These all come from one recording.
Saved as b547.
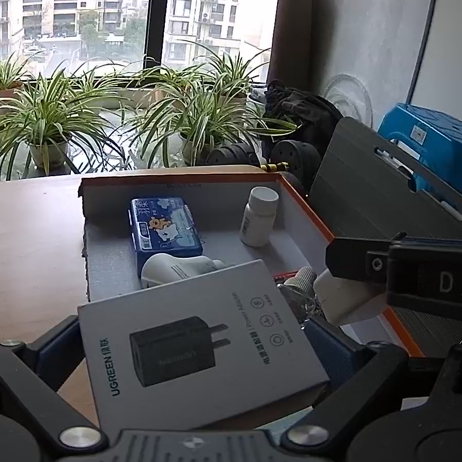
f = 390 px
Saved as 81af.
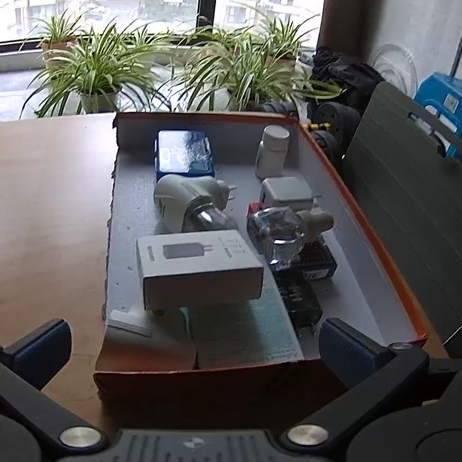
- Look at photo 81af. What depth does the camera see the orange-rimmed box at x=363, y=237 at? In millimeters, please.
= 323
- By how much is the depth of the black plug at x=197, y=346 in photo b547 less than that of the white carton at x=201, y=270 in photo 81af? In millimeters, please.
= 108
